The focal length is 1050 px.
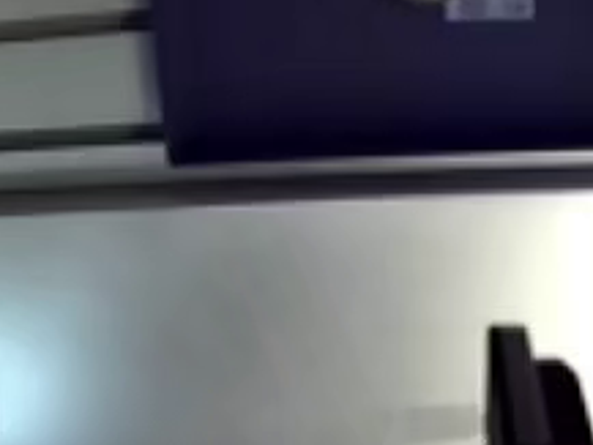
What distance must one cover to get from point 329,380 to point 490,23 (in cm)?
18.2

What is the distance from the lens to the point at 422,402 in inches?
19.26

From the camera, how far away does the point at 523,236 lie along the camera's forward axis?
453 millimetres

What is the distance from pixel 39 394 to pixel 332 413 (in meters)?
0.14

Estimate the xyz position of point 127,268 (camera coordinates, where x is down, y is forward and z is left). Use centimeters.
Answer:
(2.1, 47.1, 7.7)

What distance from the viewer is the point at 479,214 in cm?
45.0

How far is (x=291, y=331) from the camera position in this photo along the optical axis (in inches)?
18.84

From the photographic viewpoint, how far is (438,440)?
0.50 m

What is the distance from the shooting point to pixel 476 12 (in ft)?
1.38

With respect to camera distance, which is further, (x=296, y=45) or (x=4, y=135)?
(x=4, y=135)

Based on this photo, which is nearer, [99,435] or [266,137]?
[266,137]

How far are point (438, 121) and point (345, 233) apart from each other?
2.51 inches

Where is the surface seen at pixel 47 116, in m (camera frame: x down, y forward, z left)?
(-0.047, 0.457, 0.111)

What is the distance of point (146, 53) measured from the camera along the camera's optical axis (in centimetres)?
44.2

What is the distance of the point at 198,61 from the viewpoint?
0.43 metres

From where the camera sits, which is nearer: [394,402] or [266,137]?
[266,137]

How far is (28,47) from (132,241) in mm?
98

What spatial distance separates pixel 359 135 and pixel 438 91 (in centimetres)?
3.8

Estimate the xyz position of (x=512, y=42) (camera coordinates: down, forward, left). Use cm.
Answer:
(-7.5, 42.3, -8.8)

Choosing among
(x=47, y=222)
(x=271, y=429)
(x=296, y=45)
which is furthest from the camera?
(x=271, y=429)

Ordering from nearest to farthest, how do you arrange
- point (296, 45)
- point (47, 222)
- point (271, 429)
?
point (296, 45) < point (47, 222) < point (271, 429)

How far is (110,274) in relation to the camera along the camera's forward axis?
47.3 cm

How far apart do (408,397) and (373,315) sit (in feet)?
0.15
